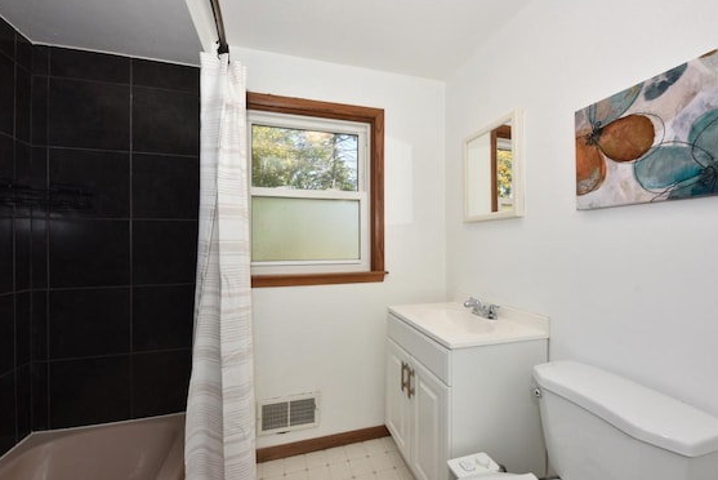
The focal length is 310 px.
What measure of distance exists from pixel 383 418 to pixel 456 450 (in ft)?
2.67

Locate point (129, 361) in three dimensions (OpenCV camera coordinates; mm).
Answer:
(-1146, 607, 1520)

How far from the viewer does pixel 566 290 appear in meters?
1.22

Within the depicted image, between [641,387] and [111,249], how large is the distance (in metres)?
2.16

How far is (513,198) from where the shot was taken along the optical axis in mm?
1459

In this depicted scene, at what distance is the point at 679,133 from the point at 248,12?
1.69 metres

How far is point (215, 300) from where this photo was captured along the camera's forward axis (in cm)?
124

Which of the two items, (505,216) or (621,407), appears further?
(505,216)

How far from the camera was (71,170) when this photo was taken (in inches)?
56.0

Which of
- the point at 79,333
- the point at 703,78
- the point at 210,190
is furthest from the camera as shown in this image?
the point at 79,333

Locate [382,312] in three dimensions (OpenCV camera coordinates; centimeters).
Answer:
(14, 45, 191)

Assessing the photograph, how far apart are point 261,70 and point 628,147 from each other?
1707 mm

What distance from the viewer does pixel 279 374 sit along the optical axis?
1735mm

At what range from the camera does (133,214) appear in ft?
4.96

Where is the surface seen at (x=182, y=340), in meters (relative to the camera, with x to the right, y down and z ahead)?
(-0.92, 0.52, 1.59)

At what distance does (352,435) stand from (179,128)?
6.48 feet

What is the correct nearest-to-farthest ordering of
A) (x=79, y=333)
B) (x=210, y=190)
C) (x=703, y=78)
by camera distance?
(x=703, y=78)
(x=210, y=190)
(x=79, y=333)

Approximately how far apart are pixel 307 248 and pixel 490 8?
1511mm

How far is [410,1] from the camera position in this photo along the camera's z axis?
1.37 m

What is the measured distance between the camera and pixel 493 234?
5.30 feet

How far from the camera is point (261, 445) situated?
1706 millimetres

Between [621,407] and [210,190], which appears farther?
[210,190]

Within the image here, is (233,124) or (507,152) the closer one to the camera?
(233,124)
